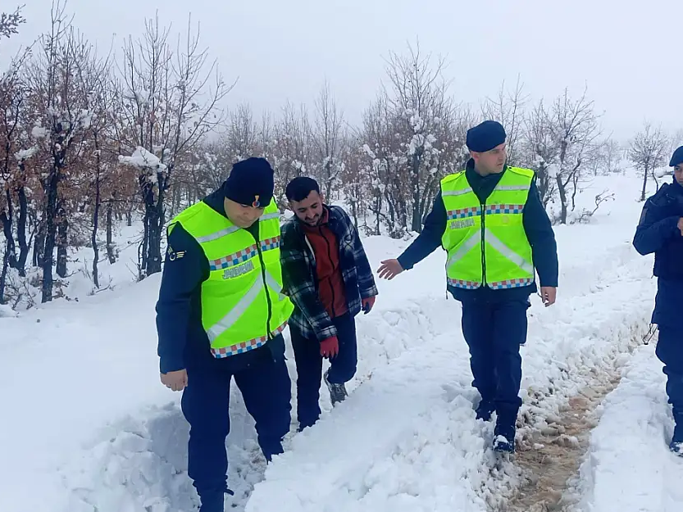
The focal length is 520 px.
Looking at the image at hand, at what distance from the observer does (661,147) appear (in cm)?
3806

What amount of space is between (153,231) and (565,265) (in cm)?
976

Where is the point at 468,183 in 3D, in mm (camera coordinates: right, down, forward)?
(870, -500, 3509)

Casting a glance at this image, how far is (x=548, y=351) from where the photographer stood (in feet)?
16.7

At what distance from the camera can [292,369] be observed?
15.9ft

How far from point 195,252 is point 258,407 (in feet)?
3.63

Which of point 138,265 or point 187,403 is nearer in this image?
point 187,403

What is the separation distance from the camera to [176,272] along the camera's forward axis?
2.81 m

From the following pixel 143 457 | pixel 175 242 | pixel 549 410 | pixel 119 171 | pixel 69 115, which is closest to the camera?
pixel 175 242

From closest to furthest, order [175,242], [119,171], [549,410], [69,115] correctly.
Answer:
1. [175,242]
2. [549,410]
3. [69,115]
4. [119,171]

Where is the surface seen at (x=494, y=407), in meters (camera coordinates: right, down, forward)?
(1.11, 1.10, 3.70)

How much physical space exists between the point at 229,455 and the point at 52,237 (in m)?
10.9

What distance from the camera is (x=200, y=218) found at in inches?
113

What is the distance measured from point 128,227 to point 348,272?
3322 centimetres

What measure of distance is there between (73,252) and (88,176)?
7514mm

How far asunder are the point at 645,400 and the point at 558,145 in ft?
72.0

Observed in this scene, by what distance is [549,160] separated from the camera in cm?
2335

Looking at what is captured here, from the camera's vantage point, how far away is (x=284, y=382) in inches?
132

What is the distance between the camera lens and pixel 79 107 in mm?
11961

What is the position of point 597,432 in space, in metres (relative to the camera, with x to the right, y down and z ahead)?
(1.84, 1.27, 3.61)

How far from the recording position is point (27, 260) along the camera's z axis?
22.2 metres

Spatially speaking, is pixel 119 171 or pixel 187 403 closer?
pixel 187 403

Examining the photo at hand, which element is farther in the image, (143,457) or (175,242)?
(143,457)
